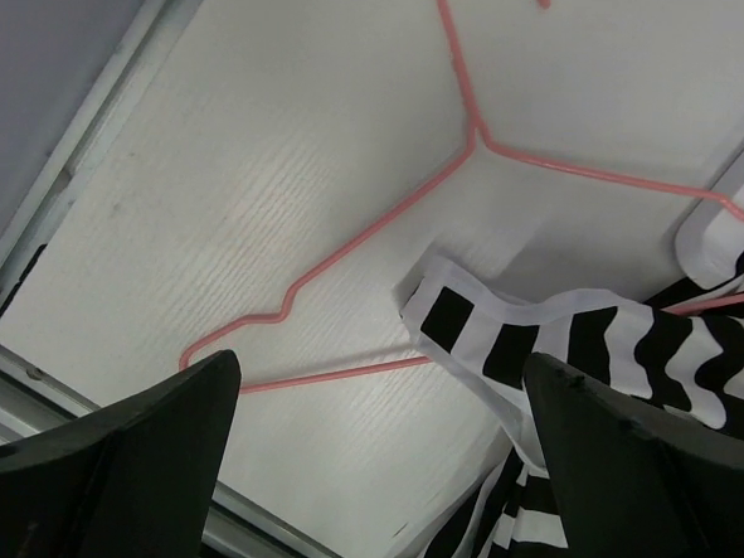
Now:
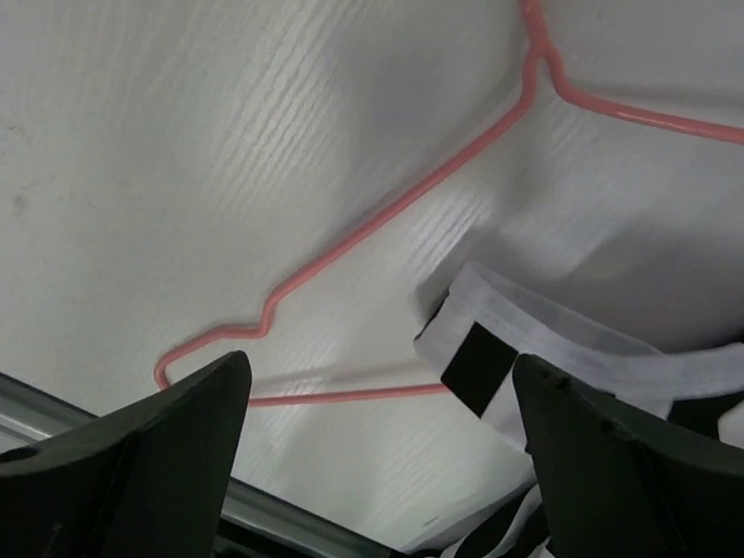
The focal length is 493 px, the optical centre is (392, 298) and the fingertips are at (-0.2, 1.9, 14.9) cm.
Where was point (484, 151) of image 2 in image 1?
[441, 184]
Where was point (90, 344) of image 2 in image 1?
[128, 334]
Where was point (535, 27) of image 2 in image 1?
[472, 109]
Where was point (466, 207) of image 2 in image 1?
[430, 223]
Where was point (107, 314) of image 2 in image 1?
[153, 305]
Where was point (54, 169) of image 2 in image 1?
[152, 184]
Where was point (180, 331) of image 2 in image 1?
[211, 321]
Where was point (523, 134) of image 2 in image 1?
[465, 173]
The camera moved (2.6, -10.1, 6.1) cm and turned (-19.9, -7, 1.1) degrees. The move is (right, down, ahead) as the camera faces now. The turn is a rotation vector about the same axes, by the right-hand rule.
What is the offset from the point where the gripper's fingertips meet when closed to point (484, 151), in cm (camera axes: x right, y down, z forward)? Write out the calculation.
Match in image 1: (441, 184)
Lens distortion: small
Corrected for the turn = (441, 184) rotated by (19.9, 7, -1.1) degrees = (512, -28)
Parallax in y = -28 - 151 = -179 px
Pixels from centre = -28 - 298 = -326 px
Depth = (focal length · move down - pixels from centre · move ahead) / parallax = (493 · (-10.1) - (-326) · 6.1) / (-179) = (-4979.3 - (-1988.6)) / (-179) = -2990.7 / (-179) = 16.7 cm
Right of the camera = (x - centre x) · depth / focal length = (484 - 392) · 16.7 / 493 = 3.1 cm
Down from the camera = (y - centre y) · depth / focal length = (151 - 298) · 16.7 / 493 = -5.0 cm
Offset = (right, down, depth) - fingertips = (3.1, -5.0, 16.7) - (-0.2, 1.9, 14.9) = (3.3, -6.9, 1.8) cm
Between the fingers? no
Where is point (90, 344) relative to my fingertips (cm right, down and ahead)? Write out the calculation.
Match in image 1: (128, 334)
Lens distortion: small
Corrected for the turn = (128, 334) rotated by (19.9, 7, -1.1) degrees = (193, 166)
Parallax in y = 166 - 344 = -178 px
Pixels from centre = 166 - 298 = -132 px
Depth = (focal length · move down - pixels from centre · move ahead) / parallax = (493 · (-10.1) - (-132) · 6.1) / (-178) = (-4979.3 - (-805.2)) / (-178) = -4174.1 / (-178) = 23.5 cm
Right of the camera ≈ -14.6 cm
Down from the camera ≈ 2.2 cm
Offset = (right, down, depth) - fingertips = (-14.6, 2.2, 23.5) - (-0.2, 1.9, 14.9) = (-14.4, 0.3, 8.6) cm
Between the fingers? no
